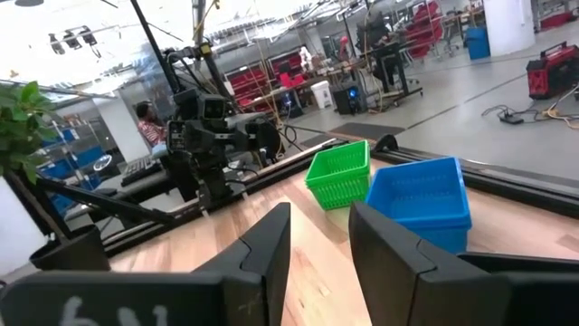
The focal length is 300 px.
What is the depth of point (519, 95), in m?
3.163
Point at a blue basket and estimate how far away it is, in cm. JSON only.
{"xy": [417, 194], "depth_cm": 44.3}
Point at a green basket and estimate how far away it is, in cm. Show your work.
Pixel: (338, 173)
Edge pixels: (307, 185), (369, 169)
Span in the image = sqrt((369 - 307)^2 + (185 - 169)^2) = 64 px
Actual span: about 11.1 cm
Depth = focal length * actual span / span in the image = 300 * 11.1 / 64 = 52.0 cm
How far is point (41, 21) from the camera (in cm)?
337.3
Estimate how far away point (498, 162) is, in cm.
212.3
